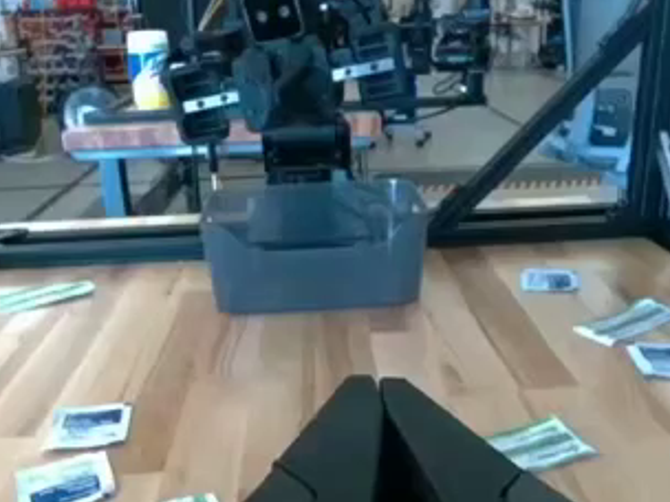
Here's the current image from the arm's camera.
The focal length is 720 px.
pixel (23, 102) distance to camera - 4.402 m
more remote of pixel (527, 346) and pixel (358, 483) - Pixel (527, 346)
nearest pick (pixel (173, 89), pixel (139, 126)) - Pixel (173, 89)
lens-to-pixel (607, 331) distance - 0.564 m
